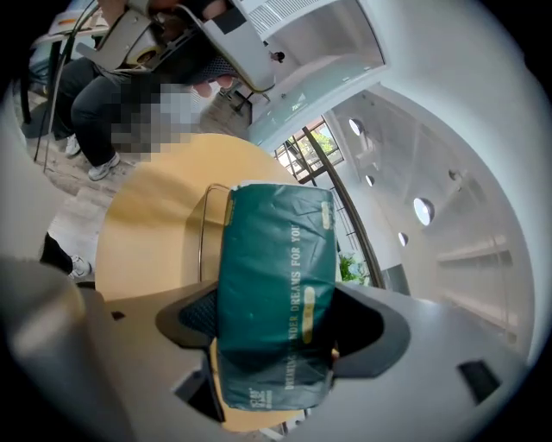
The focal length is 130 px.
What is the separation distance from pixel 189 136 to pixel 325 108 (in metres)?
1.540

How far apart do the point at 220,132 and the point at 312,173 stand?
4.797ft

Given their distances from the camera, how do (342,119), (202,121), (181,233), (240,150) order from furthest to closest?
(342,119) > (202,121) > (240,150) > (181,233)

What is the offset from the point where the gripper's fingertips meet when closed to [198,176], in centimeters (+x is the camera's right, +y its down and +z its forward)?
(-14.8, -13.8, 12.7)

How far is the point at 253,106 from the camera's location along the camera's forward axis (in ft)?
9.962

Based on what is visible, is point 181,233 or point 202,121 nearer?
point 181,233

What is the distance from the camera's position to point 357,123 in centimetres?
247.1

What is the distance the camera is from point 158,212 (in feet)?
0.504

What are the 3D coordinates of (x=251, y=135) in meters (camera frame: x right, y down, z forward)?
(-0.381, -1.305, 1.826)

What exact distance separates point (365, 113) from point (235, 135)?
3.943 metres

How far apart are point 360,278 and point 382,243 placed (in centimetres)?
530.6

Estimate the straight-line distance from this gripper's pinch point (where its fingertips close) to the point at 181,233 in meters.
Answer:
0.156

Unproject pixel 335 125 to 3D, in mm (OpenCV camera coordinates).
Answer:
(1945, -3049, 3493)

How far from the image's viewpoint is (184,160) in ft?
0.711

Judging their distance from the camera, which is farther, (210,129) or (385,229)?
(385,229)

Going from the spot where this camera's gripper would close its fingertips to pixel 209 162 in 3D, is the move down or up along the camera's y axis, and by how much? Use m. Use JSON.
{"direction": "up", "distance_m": 0.183}

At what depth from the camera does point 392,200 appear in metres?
4.143

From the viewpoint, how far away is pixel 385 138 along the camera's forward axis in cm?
298.1

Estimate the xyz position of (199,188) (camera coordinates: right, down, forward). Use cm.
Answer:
(-14.7, -5.8, 22.7)

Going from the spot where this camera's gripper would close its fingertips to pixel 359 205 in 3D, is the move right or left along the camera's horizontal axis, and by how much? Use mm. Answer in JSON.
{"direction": "right", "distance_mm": 3640}

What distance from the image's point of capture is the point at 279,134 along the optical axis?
1.405 m

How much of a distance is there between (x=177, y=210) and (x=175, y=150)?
0.439ft

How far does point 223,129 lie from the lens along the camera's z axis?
1.677 m

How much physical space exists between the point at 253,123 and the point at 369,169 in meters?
4.900

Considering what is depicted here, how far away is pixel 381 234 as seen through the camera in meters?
4.188

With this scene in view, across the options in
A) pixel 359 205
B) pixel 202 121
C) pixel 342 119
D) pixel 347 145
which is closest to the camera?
pixel 202 121

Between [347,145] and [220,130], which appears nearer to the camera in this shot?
[220,130]
